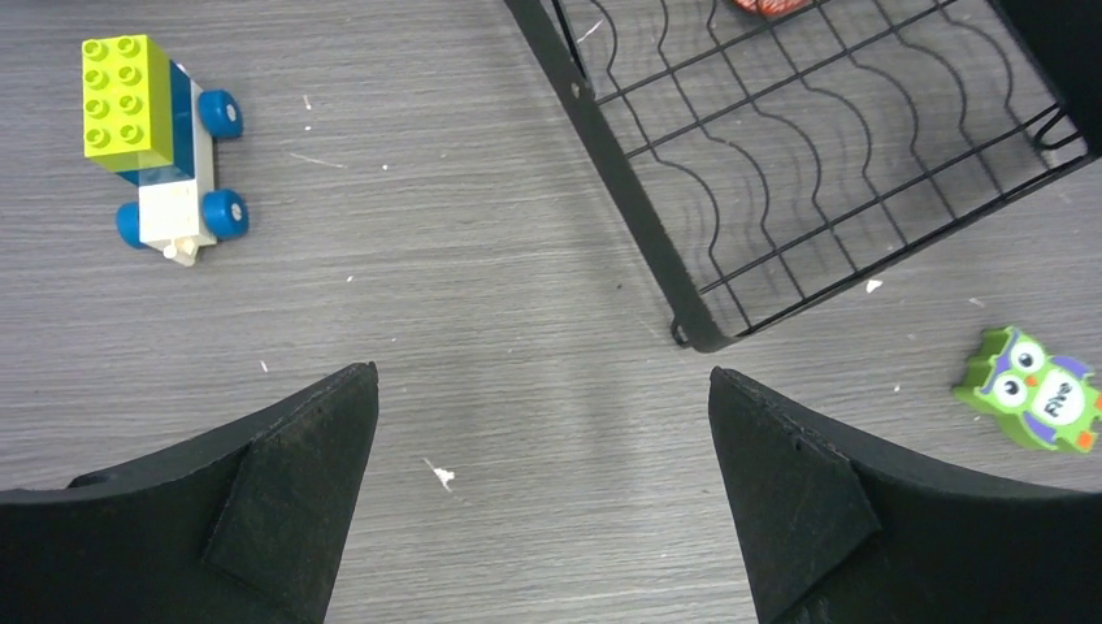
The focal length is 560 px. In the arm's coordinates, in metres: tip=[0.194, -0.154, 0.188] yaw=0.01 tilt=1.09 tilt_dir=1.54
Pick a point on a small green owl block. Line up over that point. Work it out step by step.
Small green owl block: at (1023, 384)
Where the gripper would land: (526, 414)
Error right in the image ≈ 0.279 m
Error up in the image ≈ 0.015 m
Image right, in the arm's axes = (cos(yaw), sin(yaw)) = (cos(0.01), sin(0.01)) = (1.000, 0.010)
Image up, in the arm's axes = (-sin(yaw), cos(yaw)) = (-0.010, 1.000)
Move = error right × image right + error up × image up = 0.279 × (1.000, 0.010) + 0.015 × (-0.010, 1.000) = (0.279, 0.018) m
New position = tip + move = (0.194, -0.154) + (0.279, 0.018) = (0.473, -0.136) m
Length of the move = √(0.279² + 0.018²) = 0.280 m
Lined up already (within 0.02 m)? 0.280 ≥ 0.02, so no
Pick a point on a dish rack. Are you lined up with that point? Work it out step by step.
Dish rack: at (808, 137)
Where the gripper would land: (526, 414)
Error right in the image ≈ 0.178 m
Error up in the image ≈ 0.173 m
Image right, in the arm's axes = (cos(yaw), sin(yaw)) = (cos(0.01), sin(0.01)) = (1.000, 0.010)
Image up, in the arm's axes = (-sin(yaw), cos(yaw)) = (-0.010, 1.000)
Move = error right × image right + error up × image up = 0.178 × (1.000, 0.010) + 0.173 × (-0.010, 1.000) = (0.176, 0.175) m
New position = tip + move = (0.194, -0.154) + (0.176, 0.175) = (0.370, 0.021) m
Length of the move = √(0.176² + 0.175²) = 0.248 m
Lined up (within 0.02 m)? 0.248 ≥ 0.02, so no
